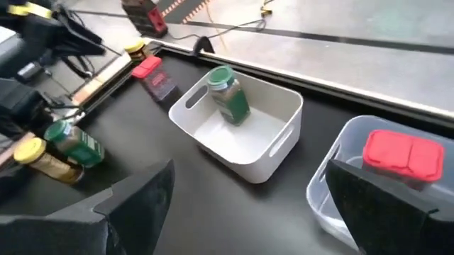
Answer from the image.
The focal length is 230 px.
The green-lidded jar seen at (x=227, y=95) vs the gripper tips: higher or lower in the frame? higher
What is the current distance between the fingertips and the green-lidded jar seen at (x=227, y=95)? 27.7 cm
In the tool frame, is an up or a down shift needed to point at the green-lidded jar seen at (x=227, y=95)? down
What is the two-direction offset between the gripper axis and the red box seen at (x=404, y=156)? right by 16.8 cm, down by 5.3 cm
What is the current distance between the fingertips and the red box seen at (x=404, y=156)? 21.1 cm
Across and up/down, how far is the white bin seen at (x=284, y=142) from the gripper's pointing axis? right by 6.7 cm, down by 7.8 cm
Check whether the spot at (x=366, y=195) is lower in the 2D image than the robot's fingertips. yes
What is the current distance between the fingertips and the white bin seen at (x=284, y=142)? 23.4 cm
